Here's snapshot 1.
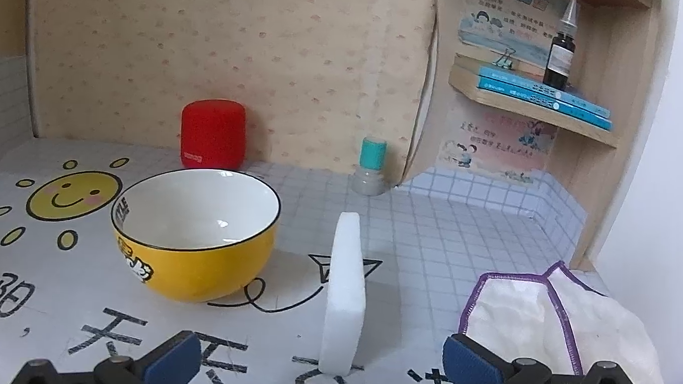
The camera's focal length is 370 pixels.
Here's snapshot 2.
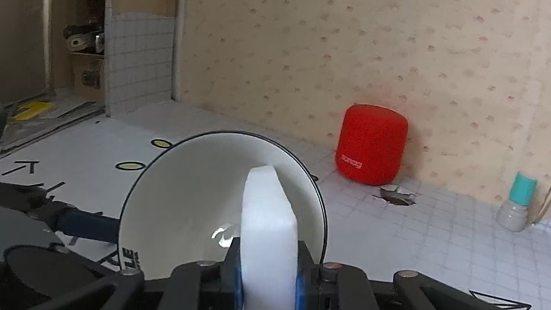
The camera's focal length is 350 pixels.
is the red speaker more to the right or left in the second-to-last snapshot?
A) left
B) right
A
